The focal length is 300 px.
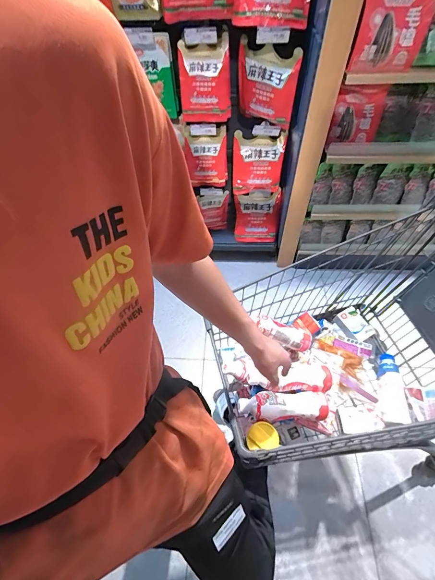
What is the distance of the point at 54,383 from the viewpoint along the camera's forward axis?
22.5cm

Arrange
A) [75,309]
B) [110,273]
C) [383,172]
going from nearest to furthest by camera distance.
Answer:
[75,309] → [110,273] → [383,172]

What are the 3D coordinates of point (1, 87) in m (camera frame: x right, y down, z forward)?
(-0.102, -0.096, 0.144)

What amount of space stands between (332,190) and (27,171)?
53.90 inches

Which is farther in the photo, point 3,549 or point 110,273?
point 3,549

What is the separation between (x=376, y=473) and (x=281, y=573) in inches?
18.36

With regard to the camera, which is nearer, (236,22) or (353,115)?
(236,22)

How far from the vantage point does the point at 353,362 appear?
0.89 m

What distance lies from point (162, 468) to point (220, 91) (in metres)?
1.28

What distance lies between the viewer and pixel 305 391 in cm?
72.3

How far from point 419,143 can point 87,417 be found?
1.38 m

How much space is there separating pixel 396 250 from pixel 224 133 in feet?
3.31

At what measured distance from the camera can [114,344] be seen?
0.27m

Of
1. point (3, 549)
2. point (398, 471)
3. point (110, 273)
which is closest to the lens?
point (110, 273)

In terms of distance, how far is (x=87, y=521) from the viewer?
0.972 ft

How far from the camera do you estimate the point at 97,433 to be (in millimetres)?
265

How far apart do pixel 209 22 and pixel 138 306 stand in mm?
1119

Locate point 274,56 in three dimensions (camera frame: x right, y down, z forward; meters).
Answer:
(0.195, -0.802, 1.046)

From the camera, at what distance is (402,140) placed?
114.6cm

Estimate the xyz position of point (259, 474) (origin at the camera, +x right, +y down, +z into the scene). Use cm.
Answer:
(10.4, 45.2, 74.6)

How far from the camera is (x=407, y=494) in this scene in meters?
1.08

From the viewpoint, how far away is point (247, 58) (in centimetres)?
110.6
